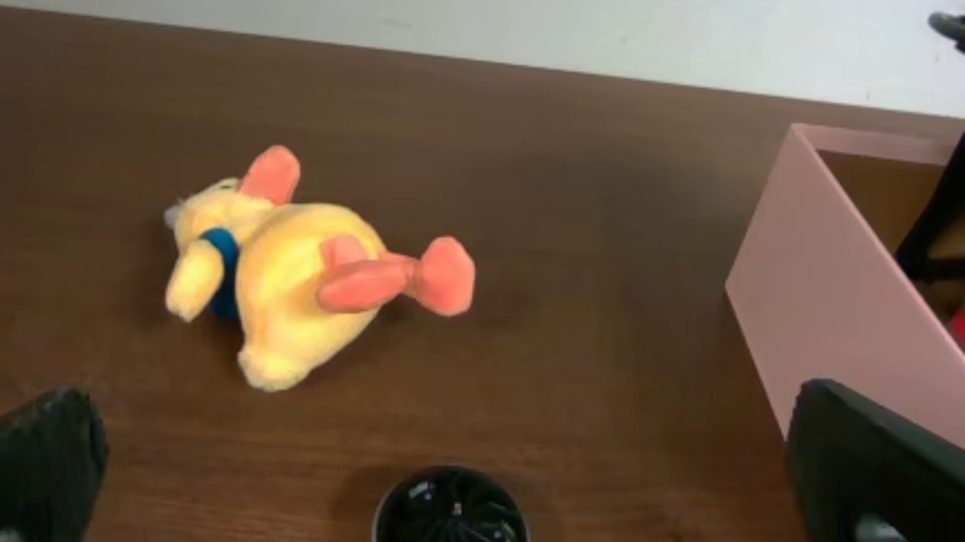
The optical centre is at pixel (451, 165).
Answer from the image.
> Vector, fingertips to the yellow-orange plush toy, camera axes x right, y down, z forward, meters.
-0.061, 0.008, 0.199
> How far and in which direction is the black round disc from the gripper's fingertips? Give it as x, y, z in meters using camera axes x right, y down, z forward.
0.003, 0.085, 0.144
